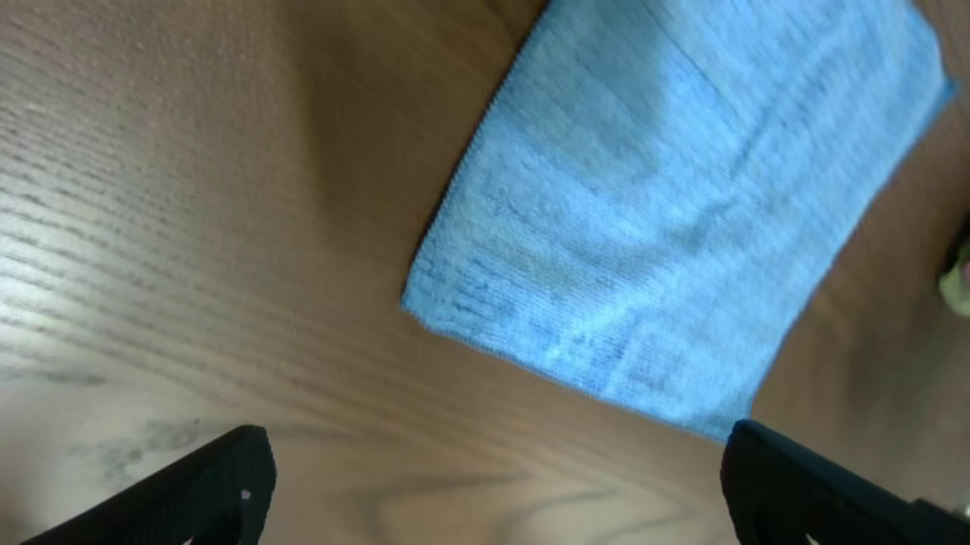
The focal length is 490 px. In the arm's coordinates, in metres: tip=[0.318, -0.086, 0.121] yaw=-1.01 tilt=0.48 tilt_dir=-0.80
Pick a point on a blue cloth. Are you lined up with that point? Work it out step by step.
Blue cloth: pixel (702, 126)
Where the gripper would land: (344, 253)
Error right in the image ~ 0.195 m
Error up in the image ~ 0.047 m
Image right, in the arm's axes = (cos(yaw), sin(yaw)) = (cos(-1.01), sin(-1.01)) = (0.532, -0.847)
Image up, in the arm's axes = (-sin(yaw), cos(yaw)) = (0.847, 0.532)
Move = error right * image right + error up * image up = 0.195 * (0.532, -0.847) + 0.047 * (0.847, 0.532) = (0.144, -0.140) m
New position = tip + move = (0.318, -0.086) + (0.144, -0.140) = (0.462, -0.226) m
Distance to move = sqrt(0.144**2 + (-0.140)**2) = 0.201 m
Lined up (within 0.02 m)? 0.201 >= 0.02, so no
